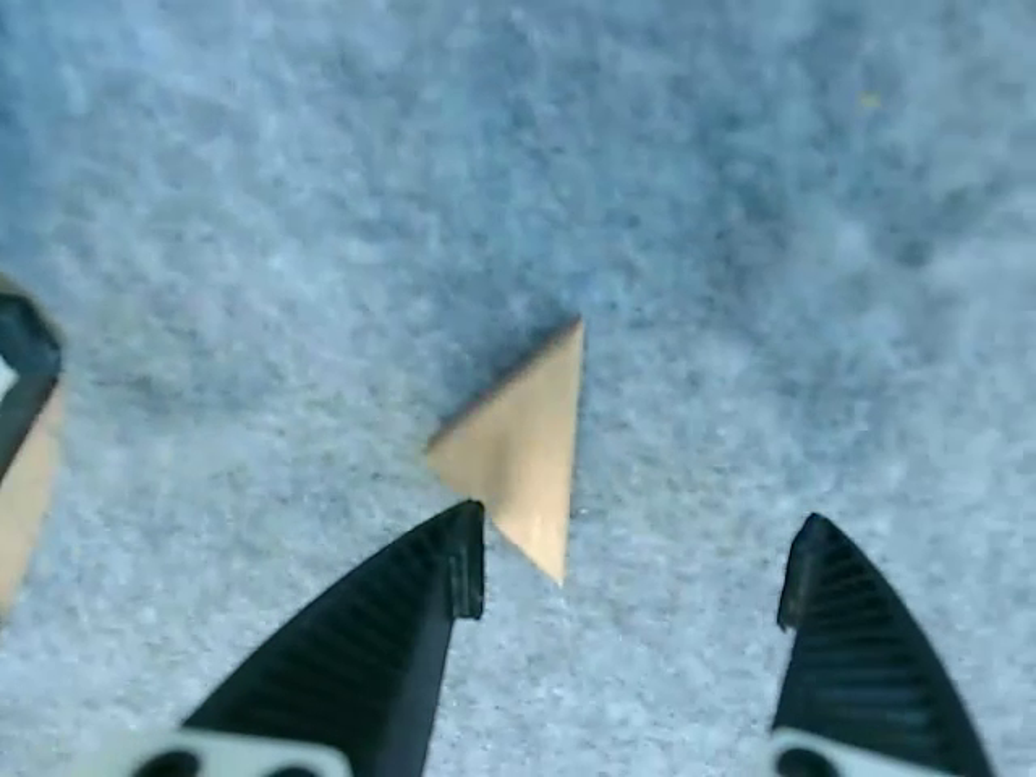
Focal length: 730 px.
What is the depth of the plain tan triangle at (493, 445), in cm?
11.7
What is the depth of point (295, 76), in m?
0.101
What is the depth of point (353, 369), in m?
0.120
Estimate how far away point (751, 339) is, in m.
0.115
